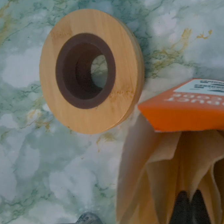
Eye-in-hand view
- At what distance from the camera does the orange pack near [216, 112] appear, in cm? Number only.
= 6.4
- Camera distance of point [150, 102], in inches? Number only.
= 3.0
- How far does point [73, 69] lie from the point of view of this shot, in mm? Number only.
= 219
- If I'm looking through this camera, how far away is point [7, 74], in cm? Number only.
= 29.6
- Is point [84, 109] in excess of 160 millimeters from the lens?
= Yes.
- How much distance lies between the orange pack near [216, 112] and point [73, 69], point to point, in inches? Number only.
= 6.8
